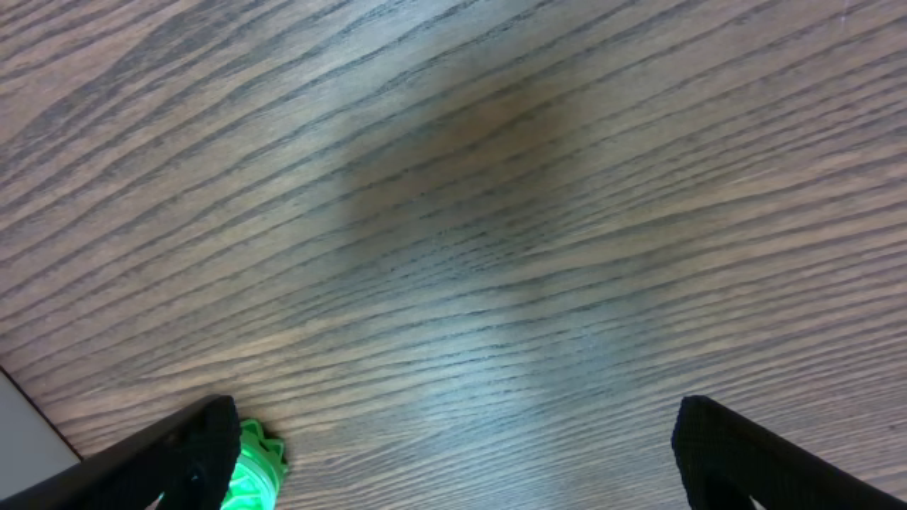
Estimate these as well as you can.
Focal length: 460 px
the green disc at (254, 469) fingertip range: 15 cm
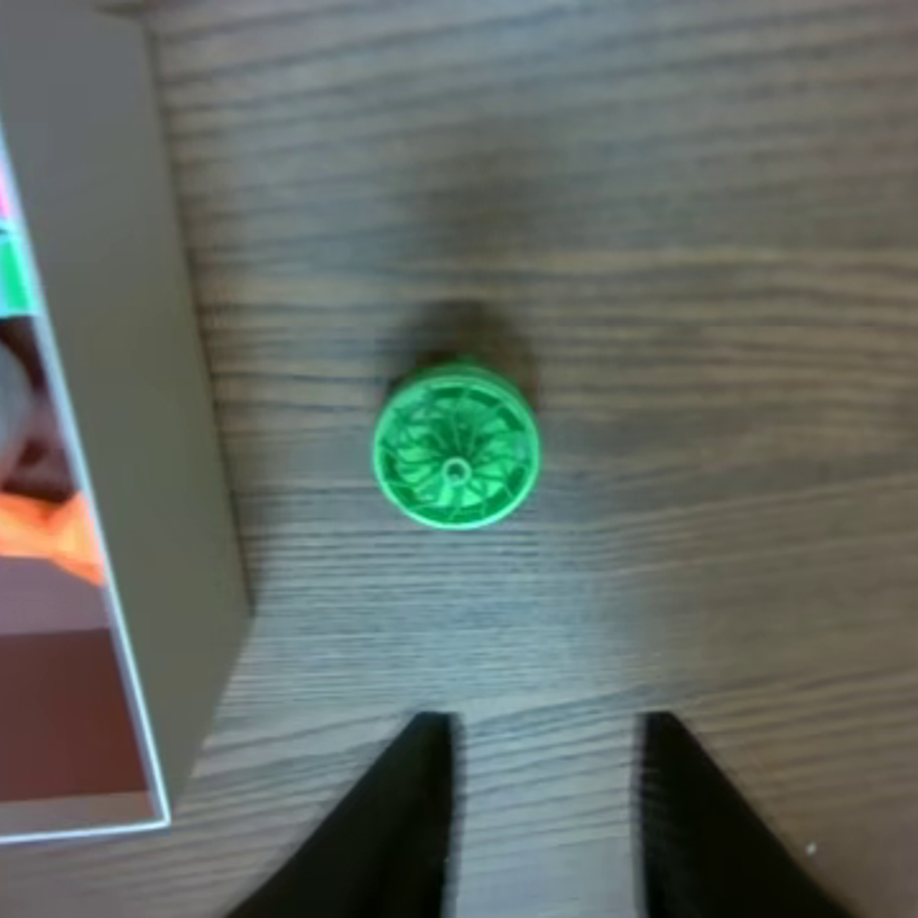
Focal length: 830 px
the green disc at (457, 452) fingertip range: 16 cm
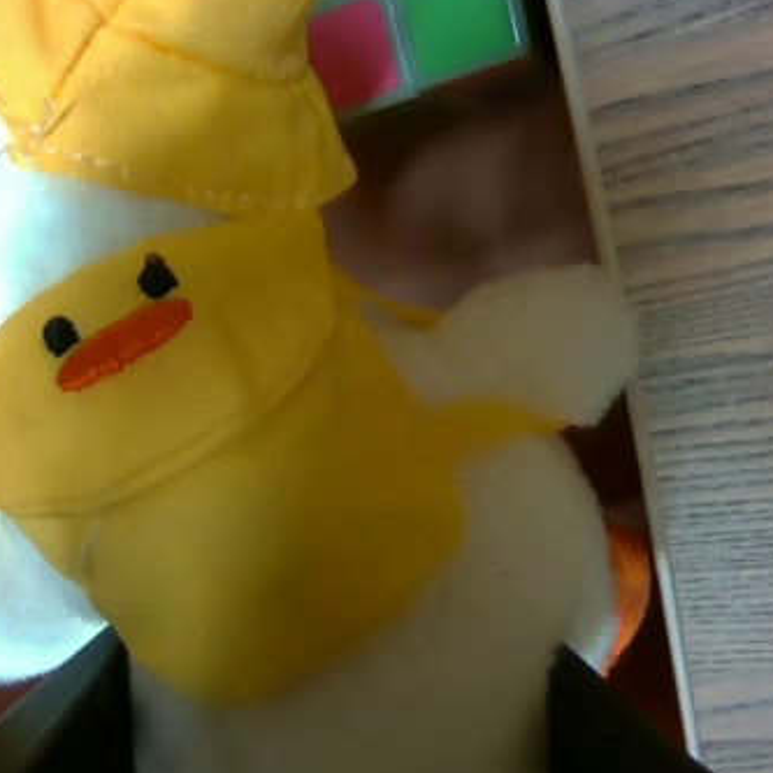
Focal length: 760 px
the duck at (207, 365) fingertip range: 5 cm
